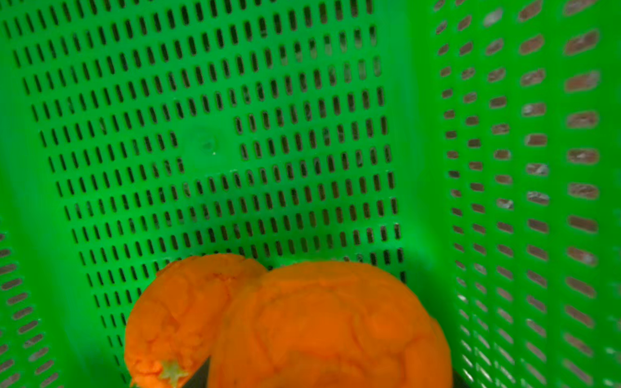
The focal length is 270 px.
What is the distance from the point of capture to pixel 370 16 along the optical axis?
11.7cm

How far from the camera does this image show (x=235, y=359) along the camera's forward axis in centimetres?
6.5

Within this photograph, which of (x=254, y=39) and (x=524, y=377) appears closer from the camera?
(x=524, y=377)

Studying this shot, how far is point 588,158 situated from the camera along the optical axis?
2.36 inches

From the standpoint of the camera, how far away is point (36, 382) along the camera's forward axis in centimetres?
14.1

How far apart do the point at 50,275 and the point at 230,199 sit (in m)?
0.11

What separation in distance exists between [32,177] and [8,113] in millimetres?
30

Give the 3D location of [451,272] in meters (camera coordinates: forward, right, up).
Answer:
(0.120, 0.064, -0.033)

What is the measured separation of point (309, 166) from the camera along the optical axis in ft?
0.42

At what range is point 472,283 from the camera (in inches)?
4.29

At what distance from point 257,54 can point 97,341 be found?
0.17m

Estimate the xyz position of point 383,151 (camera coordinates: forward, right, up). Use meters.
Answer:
(0.125, 0.034, 0.018)

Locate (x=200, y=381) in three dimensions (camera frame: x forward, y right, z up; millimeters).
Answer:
(75, -30, -48)

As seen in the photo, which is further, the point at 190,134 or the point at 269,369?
the point at 190,134

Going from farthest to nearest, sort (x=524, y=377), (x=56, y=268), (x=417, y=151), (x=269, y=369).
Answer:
1. (x=56, y=268)
2. (x=417, y=151)
3. (x=524, y=377)
4. (x=269, y=369)

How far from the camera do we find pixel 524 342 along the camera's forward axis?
0.09 m

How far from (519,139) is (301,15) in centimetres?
9.6

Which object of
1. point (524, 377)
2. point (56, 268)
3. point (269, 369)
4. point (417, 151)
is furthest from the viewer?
point (56, 268)

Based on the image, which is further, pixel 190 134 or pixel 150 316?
pixel 190 134

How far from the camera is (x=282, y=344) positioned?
2.48 inches

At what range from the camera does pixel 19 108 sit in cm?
14.1

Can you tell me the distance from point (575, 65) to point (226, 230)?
136 millimetres

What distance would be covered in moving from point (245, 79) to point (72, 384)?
0.18m
